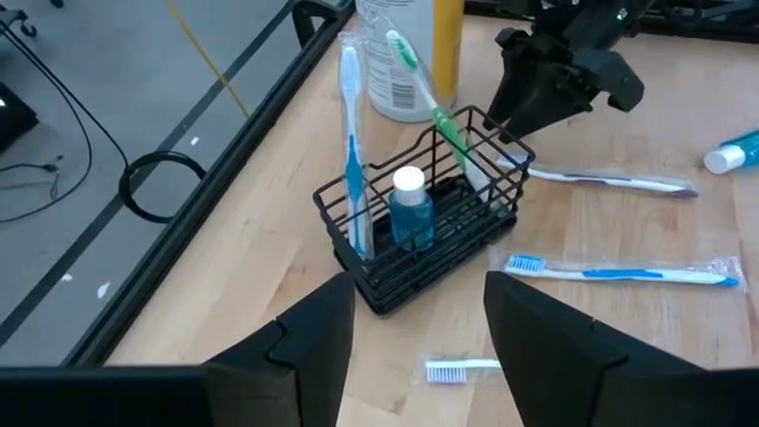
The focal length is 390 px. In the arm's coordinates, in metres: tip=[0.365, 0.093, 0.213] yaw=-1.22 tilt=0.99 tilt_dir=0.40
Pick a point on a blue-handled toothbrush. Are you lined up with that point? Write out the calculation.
Blue-handled toothbrush: pixel (354, 154)
Where the gripper would land if it went straight down: (422, 415)
Gap right in the image ≈ -0.036 m
Gap up in the image ≈ 0.139 m
Image right, in the arm's axes = (cos(yaw), sin(yaw)) = (cos(-1.22), sin(-1.22)) = (0.344, -0.939)
Image up, in the arm's axes = (-sin(yaw), cos(yaw)) = (0.939, 0.344)
Move = gap right × image right + gap up × image up = -0.036 × (0.344, -0.939) + 0.139 × (0.939, 0.344) = (0.118, 0.082) m
New position = tip + move = (0.365, 0.093) + (0.118, 0.082) = (0.483, 0.175) m
Distance to move = √(0.118² + 0.082²) = 0.144 m
Lined up (within 0.02 m)? 0.144 ≥ 0.02, so no
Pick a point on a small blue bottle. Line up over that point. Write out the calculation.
Small blue bottle: pixel (410, 214)
Where the gripper would land if it went straight down: (422, 415)
Gap right in the image ≈ 0.000 m
Gap up in the image ≈ 0.123 m
Image right, in the arm's axes = (cos(yaw), sin(yaw)) = (cos(-1.22), sin(-1.22)) = (0.344, -0.939)
Image up, in the arm's axes = (-sin(yaw), cos(yaw)) = (0.939, 0.344)
Move = gap right × image right + gap up × image up = 0.000 × (0.344, -0.939) + 0.123 × (0.939, 0.344) = (0.115, 0.042) m
New position = tip + move = (0.365, 0.093) + (0.115, 0.042) = (0.480, 0.135) m
Distance to move = √(0.115² + 0.042²) = 0.122 m
Lined up before the move (within 0.02 m)? 0.122 ≥ 0.02, so no
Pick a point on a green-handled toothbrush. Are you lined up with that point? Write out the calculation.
Green-handled toothbrush: pixel (433, 101)
Where the gripper would land if it went straight down: (422, 415)
Gap right in the image ≈ 0.022 m
Gap up in the image ≈ 0.188 m
Image right, in the arm's axes = (cos(yaw), sin(yaw)) = (cos(-1.22), sin(-1.22)) = (0.344, -0.939)
Image up, in the arm's axes = (-sin(yaw), cos(yaw)) = (0.939, 0.344)
Move = gap right × image right + gap up × image up = 0.022 × (0.344, -0.939) + 0.188 × (0.939, 0.344) = (0.184, 0.044) m
New position = tip + move = (0.365, 0.093) + (0.184, 0.044) = (0.549, 0.137) m
Distance to move = √(0.184² + 0.044²) = 0.189 m
Lined up (within 0.02 m)? 0.189 ≥ 0.02, so no
